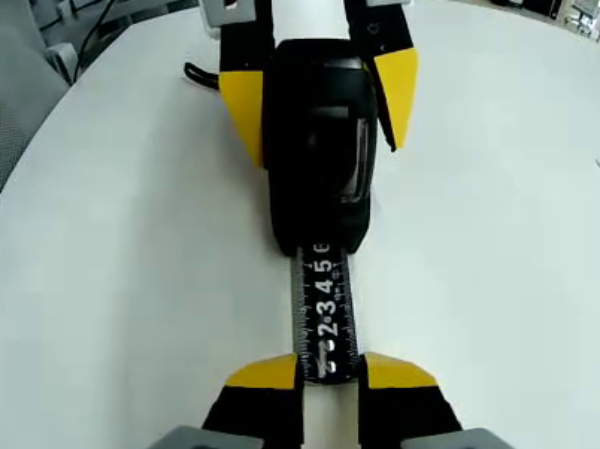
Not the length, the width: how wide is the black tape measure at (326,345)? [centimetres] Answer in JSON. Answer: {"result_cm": 2.4}
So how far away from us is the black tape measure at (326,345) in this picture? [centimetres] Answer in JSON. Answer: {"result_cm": 11.7}
